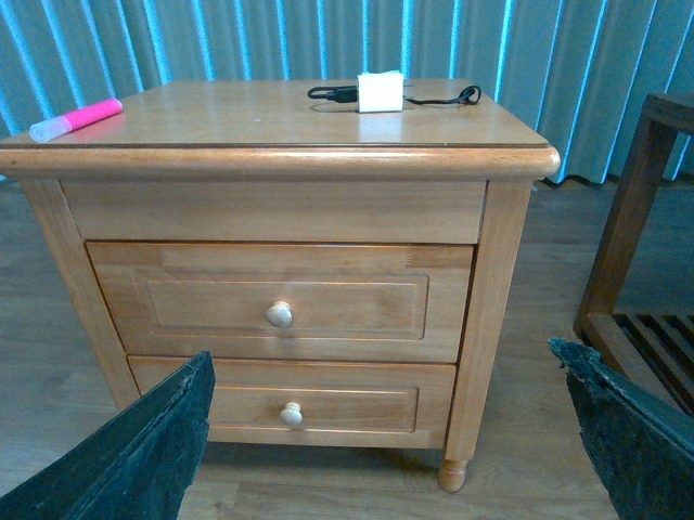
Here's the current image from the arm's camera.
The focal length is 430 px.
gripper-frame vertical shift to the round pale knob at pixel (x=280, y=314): 185mm down.
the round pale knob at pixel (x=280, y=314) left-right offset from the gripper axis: 75mm to the left.
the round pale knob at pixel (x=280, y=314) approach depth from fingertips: 267mm.
